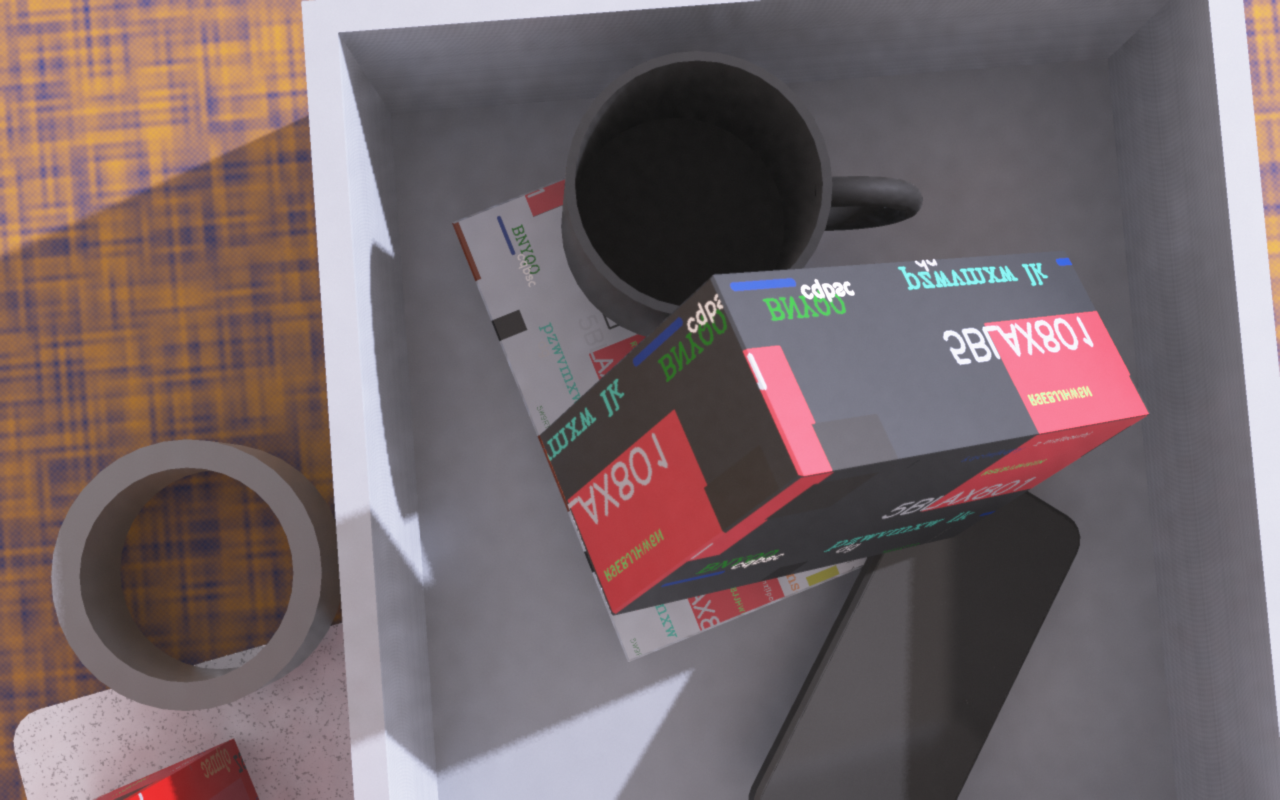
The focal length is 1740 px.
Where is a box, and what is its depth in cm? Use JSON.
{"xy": [833, 419], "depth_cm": 46.3}
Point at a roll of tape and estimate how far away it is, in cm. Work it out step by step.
Pixel: (102, 596)
Opposite edges: (186, 439), (204, 708)
Size in the image = √((204 - 186)² + (708 - 439)²) = 270 px
Physical size ≈ 9.6 cm
Depth = focal length × physical size / size in the image = 1740 × 9.6 / 270 = 61.9 cm
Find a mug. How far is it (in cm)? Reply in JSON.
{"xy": [703, 185], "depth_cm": 62.5}
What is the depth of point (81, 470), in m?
0.668
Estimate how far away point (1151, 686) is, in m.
0.658
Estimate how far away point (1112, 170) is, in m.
0.669
